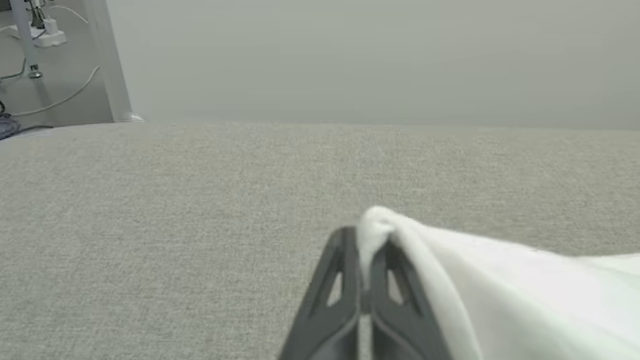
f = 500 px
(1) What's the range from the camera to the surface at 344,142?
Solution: ~15.4 inches
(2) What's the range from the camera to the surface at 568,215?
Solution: ~11.8 inches
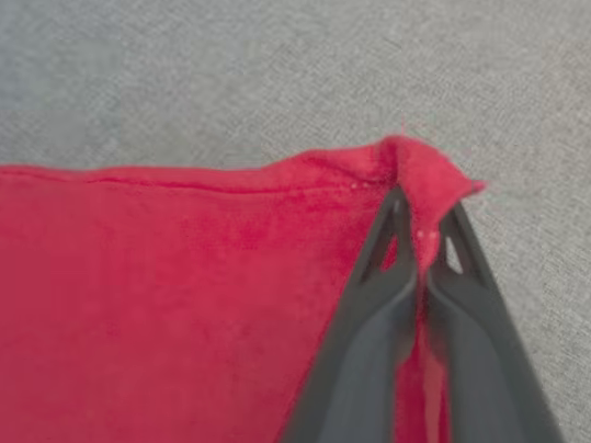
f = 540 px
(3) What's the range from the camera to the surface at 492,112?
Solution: ~8.6 inches
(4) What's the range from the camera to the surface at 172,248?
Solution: ~8.2 inches
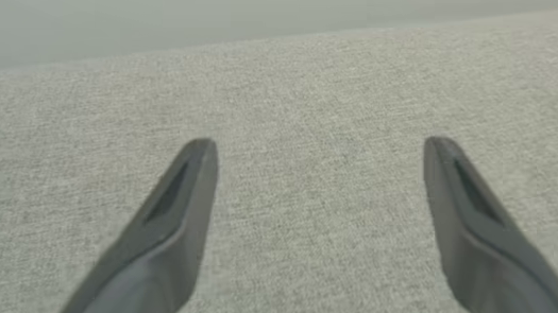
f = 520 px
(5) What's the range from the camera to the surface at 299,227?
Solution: ~6.9 inches
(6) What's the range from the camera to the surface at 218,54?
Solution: ~11.8 inches
